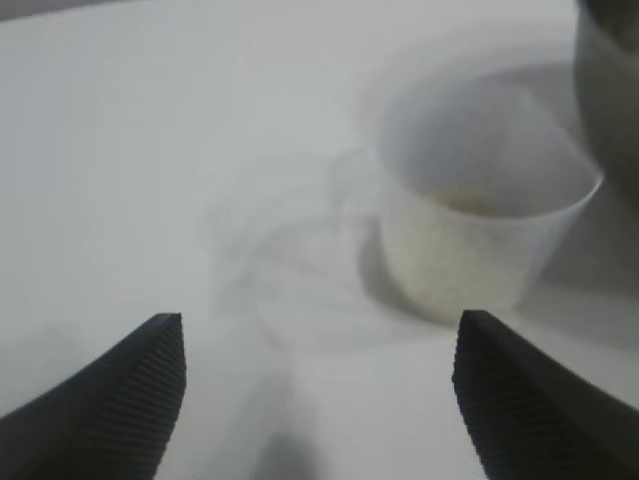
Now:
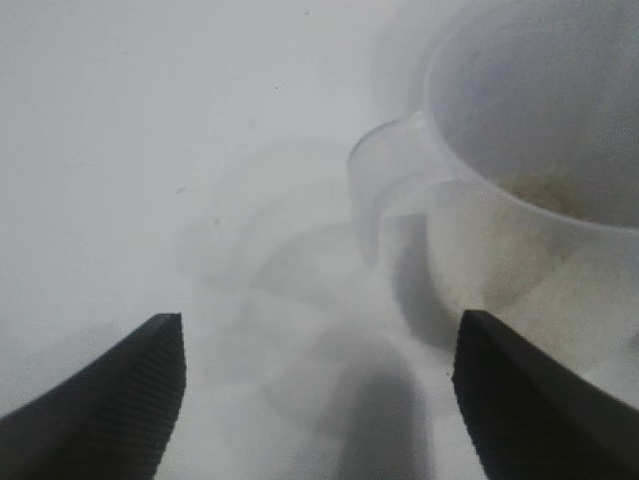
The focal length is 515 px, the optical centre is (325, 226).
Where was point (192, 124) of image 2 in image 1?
[214, 137]
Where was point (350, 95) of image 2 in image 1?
[339, 124]
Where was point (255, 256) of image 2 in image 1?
[256, 239]
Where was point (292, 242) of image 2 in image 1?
[284, 230]
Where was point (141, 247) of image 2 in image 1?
[170, 227]
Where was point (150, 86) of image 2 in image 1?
[182, 105]
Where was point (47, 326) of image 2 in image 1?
[97, 278]
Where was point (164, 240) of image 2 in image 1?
[188, 223]
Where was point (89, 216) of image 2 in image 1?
[131, 201]
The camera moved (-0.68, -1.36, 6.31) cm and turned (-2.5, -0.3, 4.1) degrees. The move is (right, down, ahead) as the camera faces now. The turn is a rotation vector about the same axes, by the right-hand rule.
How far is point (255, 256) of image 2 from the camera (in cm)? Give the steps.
In image 1: (256, 239)
Lens distortion: small
Without the rotation = (256, 239) rotated by (2.5, 0.3, -4.1) degrees = (259, 221)
Shift in y = 221 - 256 = -35 px
Pixels from centre = 221 - 226 = -5 px
Depth = (focal length × move down - pixels from centre × move ahead) / shift = (515 × (-1.36) - (-5) × 6.31) / (-35) = (-700.4 - (-31.55)) / (-35) = -668.85 / (-35) = 19.1 cm
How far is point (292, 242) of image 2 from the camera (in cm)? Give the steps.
In image 1: (284, 230)
Lens distortion: small
Without the rotation = (284, 230) rotated by (2.5, 0.3, -4.1) degrees = (286, 210)
Shift in y = 210 - 242 = -32 px
Pixels from centre = 210 - 226 = -16 px
Depth = (focal length × move down - pixels from centre × move ahead) / shift = (515 × (-1.36) - (-16) × 6.31) / (-32) = (-700.4 - (-100.96)) / (-32) = -599.44 / (-32) = 18.7 cm
